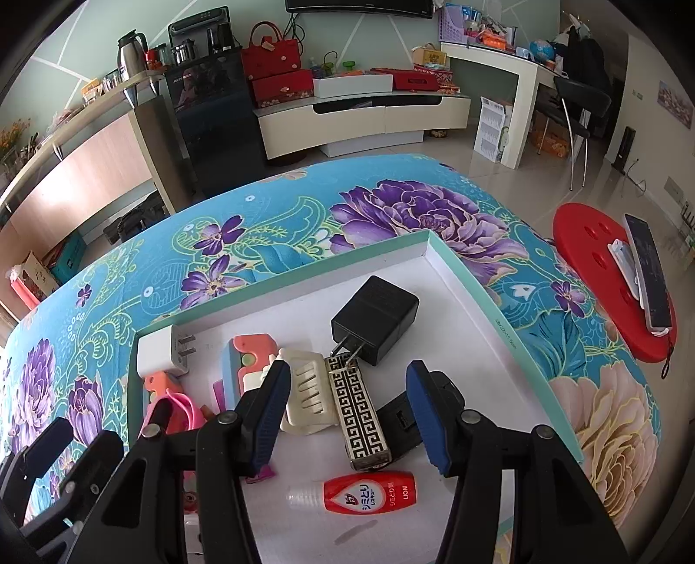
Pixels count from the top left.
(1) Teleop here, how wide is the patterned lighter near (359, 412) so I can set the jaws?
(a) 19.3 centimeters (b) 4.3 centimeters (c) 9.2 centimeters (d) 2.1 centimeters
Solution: d
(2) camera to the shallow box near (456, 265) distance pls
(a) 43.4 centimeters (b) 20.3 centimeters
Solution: b
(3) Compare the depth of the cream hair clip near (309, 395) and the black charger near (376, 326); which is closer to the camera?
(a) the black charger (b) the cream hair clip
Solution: b
